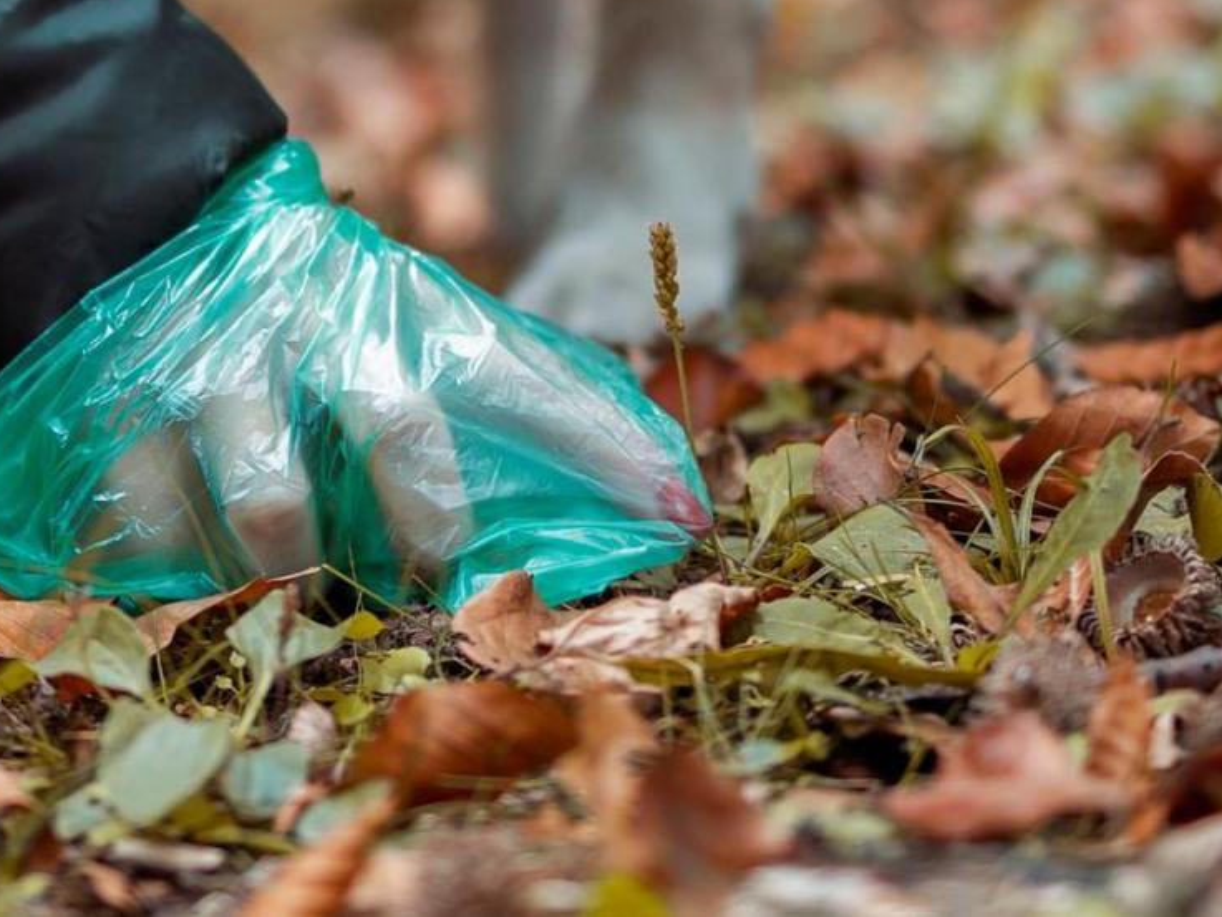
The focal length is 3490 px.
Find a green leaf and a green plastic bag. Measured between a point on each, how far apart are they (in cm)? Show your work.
Green leaf: pixel (1085, 519), depth ≈ 89.0 cm
Green plastic bag: pixel (184, 407), depth ≈ 93.9 cm
Offset across the image ≈ 23.4 cm
Depth offset = 93.9 - 89.0 = 4.9 cm
Straight-line distance = √(offset across the image² + depth offset²) = √(23.4² + 4.9²) = 23.9 cm
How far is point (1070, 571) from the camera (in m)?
0.91
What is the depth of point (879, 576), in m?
0.92
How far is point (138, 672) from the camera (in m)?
0.89
